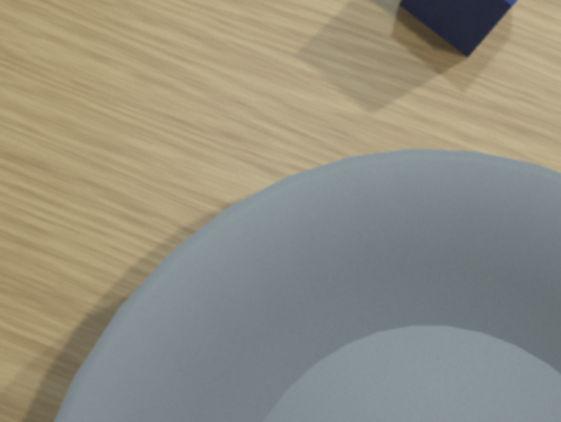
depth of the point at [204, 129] about 174 mm
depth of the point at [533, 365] about 165 mm
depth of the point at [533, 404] about 162 mm
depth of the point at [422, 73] about 190 mm
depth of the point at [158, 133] about 171 mm
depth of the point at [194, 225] about 165 mm
